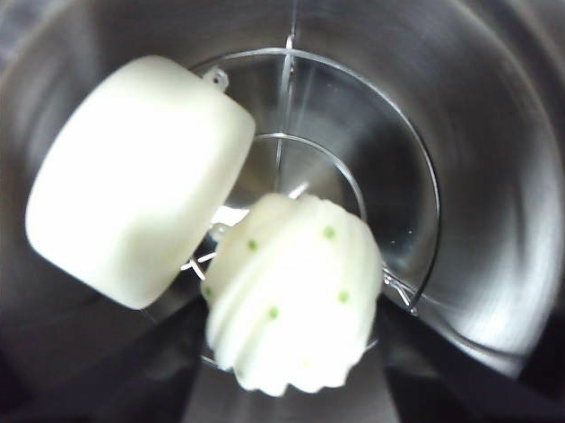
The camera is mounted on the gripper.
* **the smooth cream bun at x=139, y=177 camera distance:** 9 cm
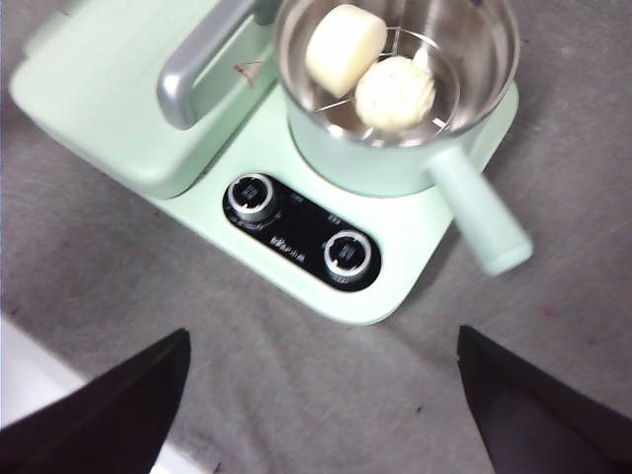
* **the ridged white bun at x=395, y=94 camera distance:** 29 cm
